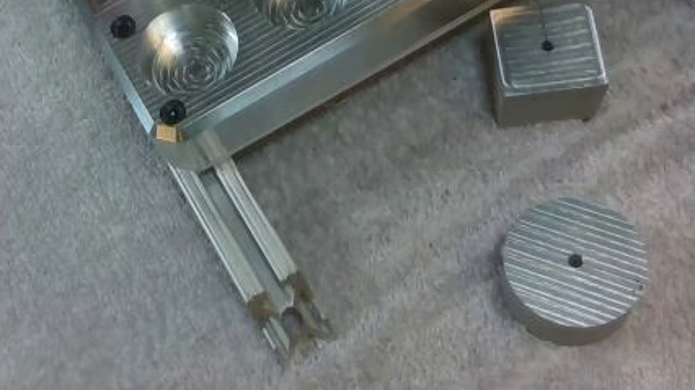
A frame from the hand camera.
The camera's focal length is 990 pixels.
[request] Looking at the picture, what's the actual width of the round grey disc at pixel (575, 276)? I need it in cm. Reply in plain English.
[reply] My estimate is 4.9 centimetres.
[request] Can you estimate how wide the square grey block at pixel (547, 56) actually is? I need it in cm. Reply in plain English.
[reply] Approximately 4.1 centimetres.
